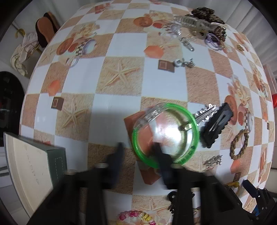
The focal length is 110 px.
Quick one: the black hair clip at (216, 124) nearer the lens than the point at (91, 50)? yes
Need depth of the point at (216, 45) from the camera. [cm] 15.6cm
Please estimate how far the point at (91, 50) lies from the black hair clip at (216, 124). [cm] 23.2cm
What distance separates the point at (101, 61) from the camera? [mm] 142mm
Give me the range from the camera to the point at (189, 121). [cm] 12.4cm
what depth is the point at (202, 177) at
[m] 0.057m
